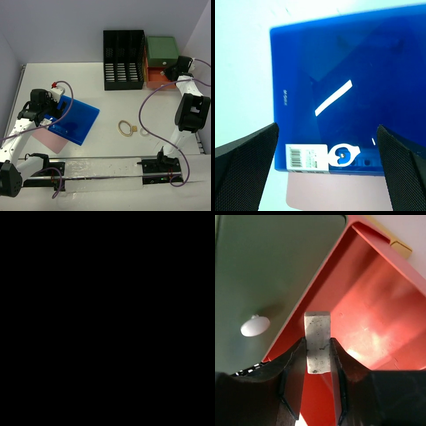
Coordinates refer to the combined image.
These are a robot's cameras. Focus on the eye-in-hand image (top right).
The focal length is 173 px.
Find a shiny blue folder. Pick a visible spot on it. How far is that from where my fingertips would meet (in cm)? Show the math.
Where the fingertips would meet: at (326, 127), depth ≈ 14.9 cm
Shiny blue folder: at (377, 74), depth ≈ 25.4 cm
Forward = object depth − fingertip depth = 25.4 − 14.9 = 10.5 cm
Right of the fingertips ≈ 7.2 cm
Down from the fingertips ≈ -6.4 cm
Straight-line distance = √(forward² + right² + down²) = √(10.5² + 7.2² + (-6.4)²) = 14.2 cm
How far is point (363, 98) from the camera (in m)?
0.260
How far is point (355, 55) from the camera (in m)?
0.259
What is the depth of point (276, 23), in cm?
28.3
